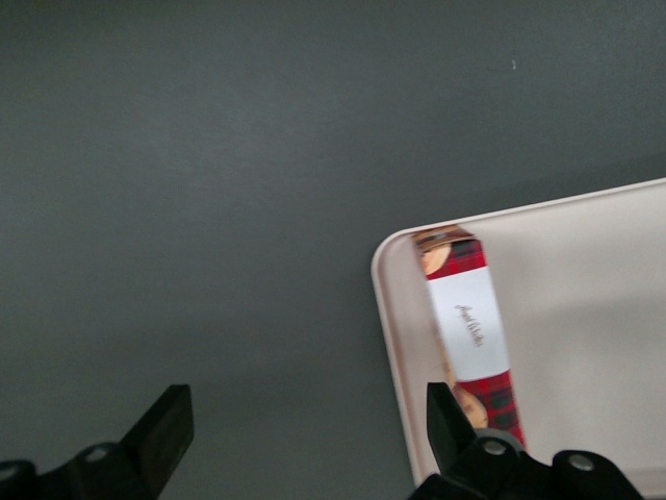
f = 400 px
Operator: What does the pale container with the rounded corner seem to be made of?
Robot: It seems to be made of smooth plastic.
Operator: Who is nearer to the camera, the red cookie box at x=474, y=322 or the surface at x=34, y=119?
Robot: red cookie box at x=474, y=322
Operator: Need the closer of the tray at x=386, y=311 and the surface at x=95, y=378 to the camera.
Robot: tray at x=386, y=311
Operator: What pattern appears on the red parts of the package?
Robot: The red parts have a plaid pattern with dark checks.
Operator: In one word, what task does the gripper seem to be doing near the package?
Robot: Grasping
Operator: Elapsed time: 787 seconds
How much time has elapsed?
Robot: 787 seconds
